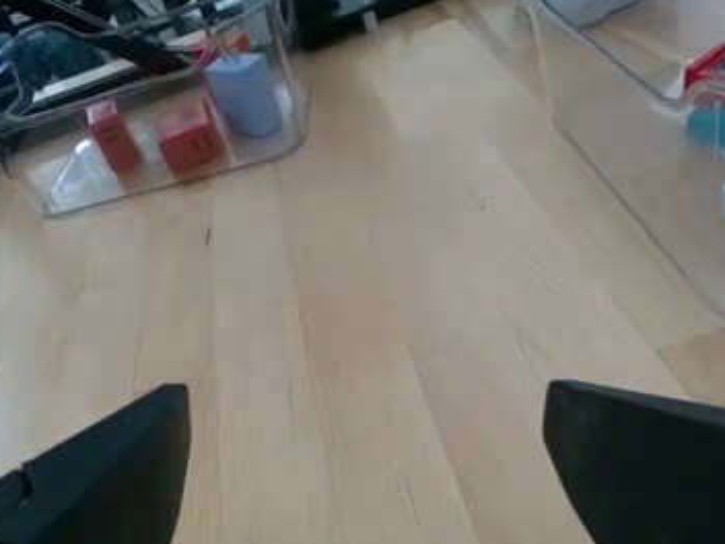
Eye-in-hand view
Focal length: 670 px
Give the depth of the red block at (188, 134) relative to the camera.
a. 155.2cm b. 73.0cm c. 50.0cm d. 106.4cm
c. 50.0cm
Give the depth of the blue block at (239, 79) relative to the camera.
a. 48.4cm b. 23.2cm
a. 48.4cm
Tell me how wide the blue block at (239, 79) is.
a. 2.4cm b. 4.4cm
b. 4.4cm
